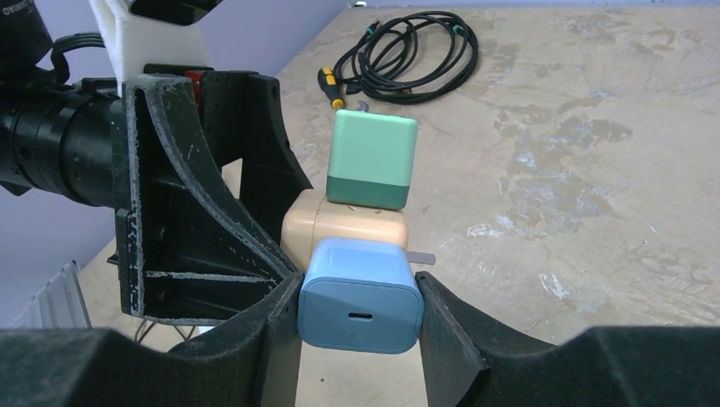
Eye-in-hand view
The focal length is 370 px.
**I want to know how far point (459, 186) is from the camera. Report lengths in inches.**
14.6 inches.

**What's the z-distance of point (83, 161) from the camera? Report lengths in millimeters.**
162 millimeters.

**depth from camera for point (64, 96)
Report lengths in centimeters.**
17.1 centimeters.

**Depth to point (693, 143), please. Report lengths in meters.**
0.296 meters.

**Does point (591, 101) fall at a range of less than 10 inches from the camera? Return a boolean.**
False

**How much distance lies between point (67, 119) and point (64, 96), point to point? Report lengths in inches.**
0.7 inches.

